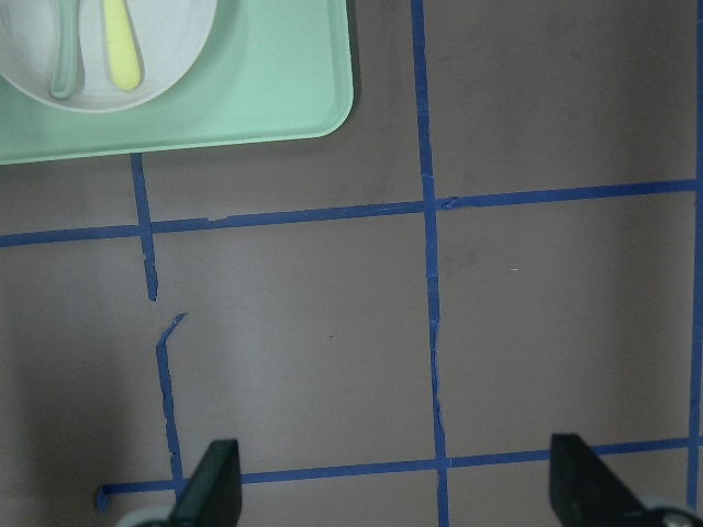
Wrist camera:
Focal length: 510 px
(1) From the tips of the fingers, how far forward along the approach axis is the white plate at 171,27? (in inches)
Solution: 10.6 inches.
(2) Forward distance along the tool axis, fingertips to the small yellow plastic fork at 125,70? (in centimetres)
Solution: 26.4 centimetres.
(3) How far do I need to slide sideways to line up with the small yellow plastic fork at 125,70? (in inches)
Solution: Left by 7.7 inches.
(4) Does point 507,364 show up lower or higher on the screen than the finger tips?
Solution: Higher.
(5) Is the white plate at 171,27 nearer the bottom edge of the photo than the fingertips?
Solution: No.
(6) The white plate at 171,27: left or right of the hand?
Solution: Left.
